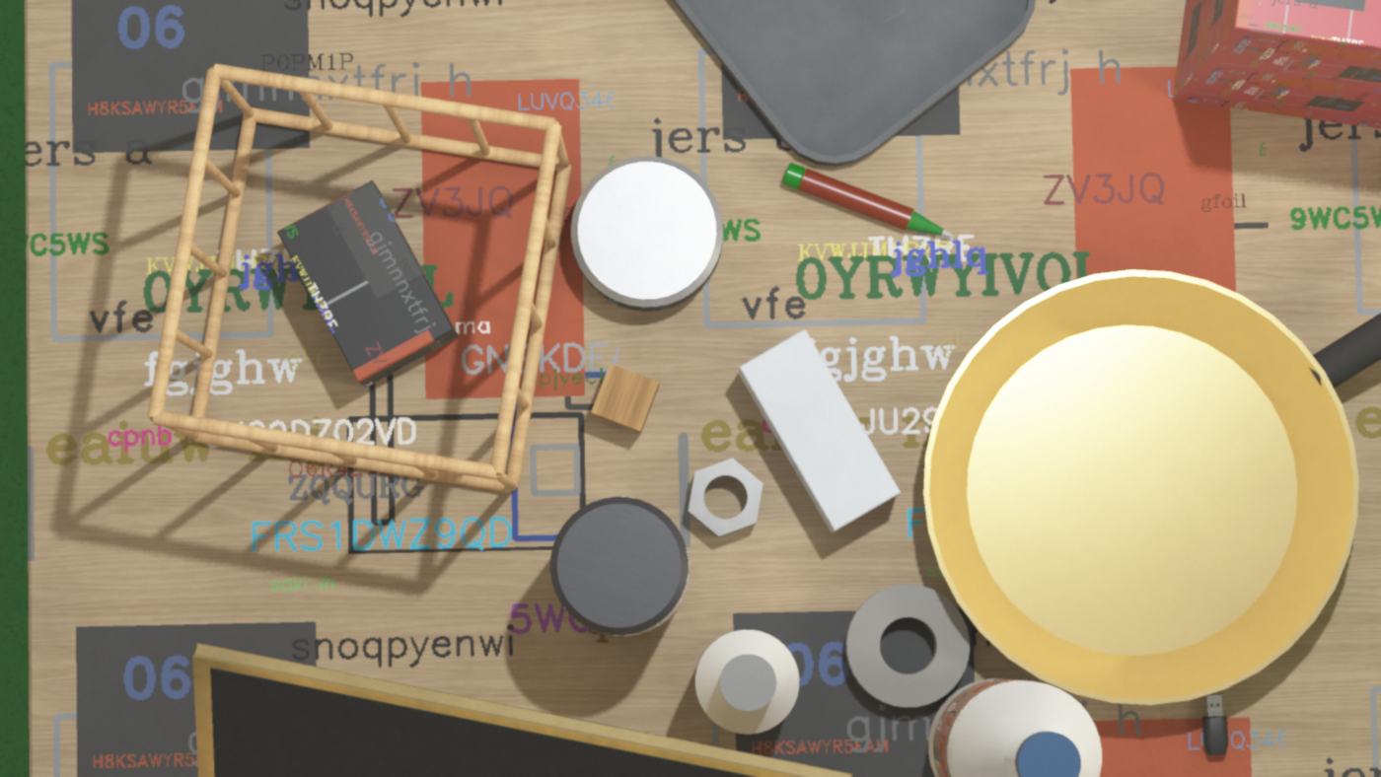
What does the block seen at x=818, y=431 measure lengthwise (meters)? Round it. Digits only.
0.1
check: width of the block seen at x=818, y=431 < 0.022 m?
Nope.
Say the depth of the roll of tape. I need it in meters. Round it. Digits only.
2.0
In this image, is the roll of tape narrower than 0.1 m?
Yep.
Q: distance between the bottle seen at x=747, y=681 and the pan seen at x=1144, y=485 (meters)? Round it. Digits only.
0.3
